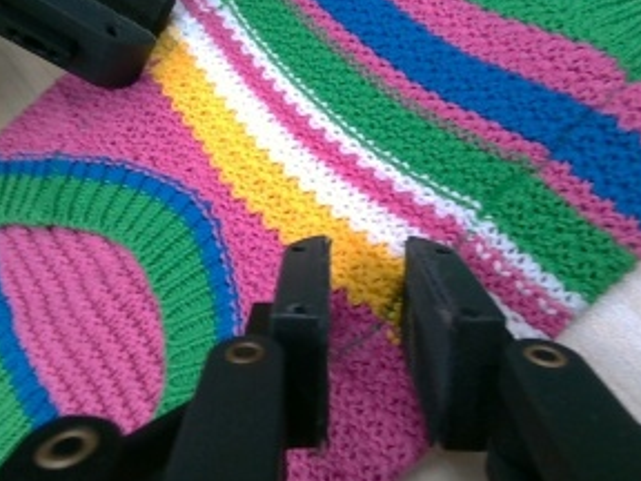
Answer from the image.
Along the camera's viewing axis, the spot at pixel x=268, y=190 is 13 centimeters out.
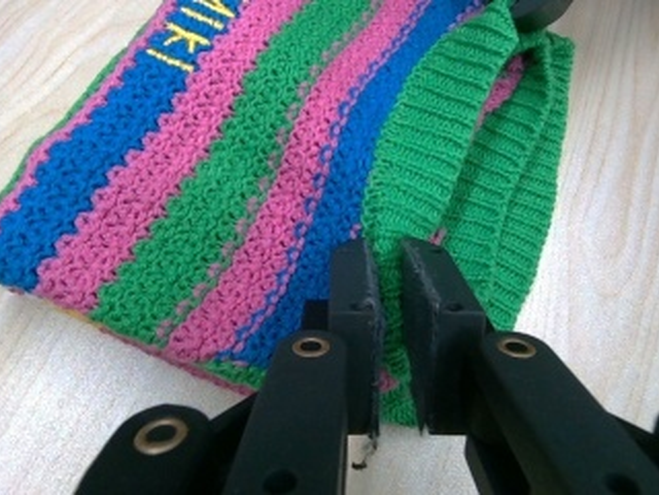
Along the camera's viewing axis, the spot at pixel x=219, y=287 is 9 centimeters out.
